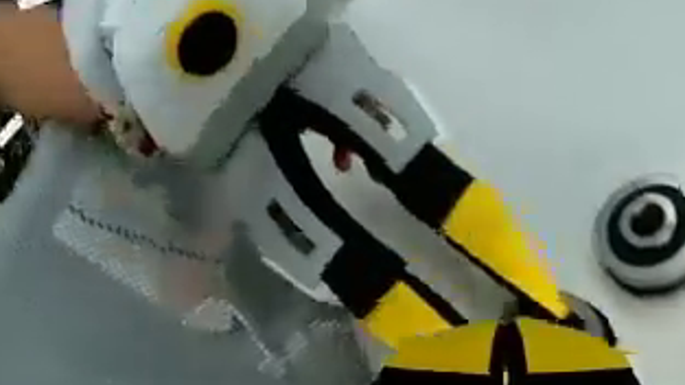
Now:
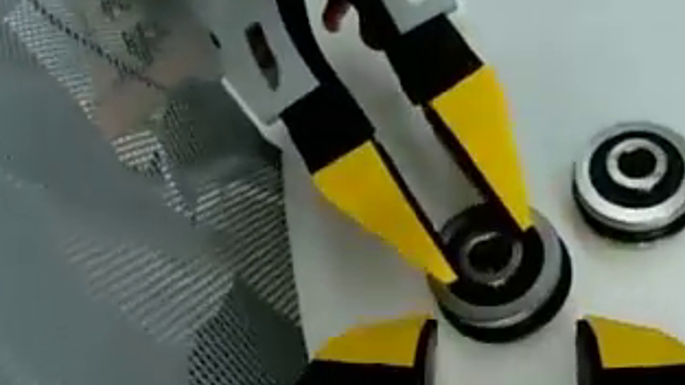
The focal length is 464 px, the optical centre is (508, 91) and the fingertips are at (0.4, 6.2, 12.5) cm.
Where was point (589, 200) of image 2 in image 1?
[616, 267]
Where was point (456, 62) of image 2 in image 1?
[451, 184]
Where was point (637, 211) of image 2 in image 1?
[662, 264]
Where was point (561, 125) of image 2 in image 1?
[572, 203]
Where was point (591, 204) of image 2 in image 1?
[620, 270]
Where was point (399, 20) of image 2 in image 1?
[390, 160]
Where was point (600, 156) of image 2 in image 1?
[615, 223]
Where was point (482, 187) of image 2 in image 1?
[509, 287]
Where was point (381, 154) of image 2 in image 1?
[414, 285]
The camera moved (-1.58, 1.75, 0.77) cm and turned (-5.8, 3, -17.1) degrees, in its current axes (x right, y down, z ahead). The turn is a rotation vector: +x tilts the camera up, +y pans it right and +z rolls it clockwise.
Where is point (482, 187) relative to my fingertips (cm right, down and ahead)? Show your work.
In image 1: (509, 287)
Lens distortion: small
Without the rotation = (509, 287) rotated by (5.8, -3, 17.1) degrees = (436, 224)
Parallax in x = 436 - 482 = -46 px
Pixels from centre = 436 - 508 = -72 px
Depth = (focal length * move right - pixels from centre * move ahead) / parallax = (464 * (-1.58) - (-72) * 0.77) / (-46) = (-733.12 - (-55.44)) / (-46) = -677.68 / (-46) = 14.7 cm
Right of the camera = (x - centre x) * depth / focal length = (482 - 508) * 14.7 / 464 = -0.8 cm
Down from the camera = (y - centre y) * depth / focal length = (187 - 91) * 14.7 / 464 = 3.0 cm
Offset = (right, down, depth) - fingertips = (-0.8, 3.0, 14.7) - (0.4, 6.2, 12.5) = (-1.2, -3.2, 2.2) cm
Between the fingers? no
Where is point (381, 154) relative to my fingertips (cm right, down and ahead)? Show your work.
In image 1: (414, 285)
Lens distortion: too large to triangulate
Depth by eye: about 13.1 cm
Right of the camera = (x - centre x) * depth / focal length = (381 - 508) * 13.1 / 464 = -3.6 cm
Down from the camera = (y - centre y) * depth / focal length = (154 - 91) * 13.1 / 464 = 1.8 cm
Offset = (right, down, depth) - fingertips = (-3.6, 1.8, 13.1) - (0.4, 6.2, 12.5) = (-4.0, -4.4, 0.6) cm
Between the fingers? no
